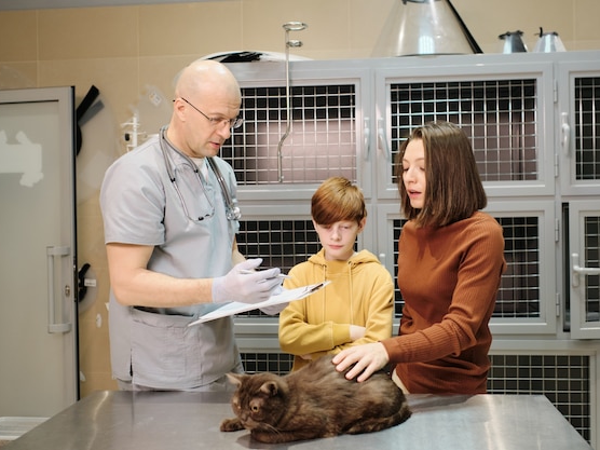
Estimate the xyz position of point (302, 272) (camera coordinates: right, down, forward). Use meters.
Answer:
(0.01, 0.15, 2.30)

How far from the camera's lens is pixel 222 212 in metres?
2.02

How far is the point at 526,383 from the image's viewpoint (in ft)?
9.60

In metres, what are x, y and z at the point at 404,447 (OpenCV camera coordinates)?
(0.20, 0.42, 1.36)

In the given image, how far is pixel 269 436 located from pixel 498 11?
249 centimetres

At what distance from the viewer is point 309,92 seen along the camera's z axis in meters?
2.87

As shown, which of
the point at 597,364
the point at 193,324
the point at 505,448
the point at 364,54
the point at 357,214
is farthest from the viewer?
the point at 364,54

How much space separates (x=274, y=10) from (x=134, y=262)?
76.7 inches

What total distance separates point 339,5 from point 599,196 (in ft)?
4.73

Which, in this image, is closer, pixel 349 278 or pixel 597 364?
pixel 349 278

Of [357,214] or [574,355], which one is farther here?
[574,355]

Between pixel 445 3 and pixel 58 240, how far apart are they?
214 cm

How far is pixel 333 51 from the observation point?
3.32 metres

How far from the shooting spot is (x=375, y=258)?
90.4 inches

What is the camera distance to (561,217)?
2.78 metres

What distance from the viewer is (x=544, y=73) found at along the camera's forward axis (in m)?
2.73

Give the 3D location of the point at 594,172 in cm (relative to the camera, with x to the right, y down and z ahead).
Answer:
(117, -21, 283)

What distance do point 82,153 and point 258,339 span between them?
1367 mm

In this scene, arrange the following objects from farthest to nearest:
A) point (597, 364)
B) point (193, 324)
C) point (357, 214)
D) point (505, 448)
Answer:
1. point (597, 364)
2. point (357, 214)
3. point (193, 324)
4. point (505, 448)

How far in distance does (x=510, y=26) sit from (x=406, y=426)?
7.56 feet

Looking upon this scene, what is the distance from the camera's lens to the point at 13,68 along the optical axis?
3546mm

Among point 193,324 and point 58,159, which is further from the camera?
point 58,159

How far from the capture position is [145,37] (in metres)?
3.45
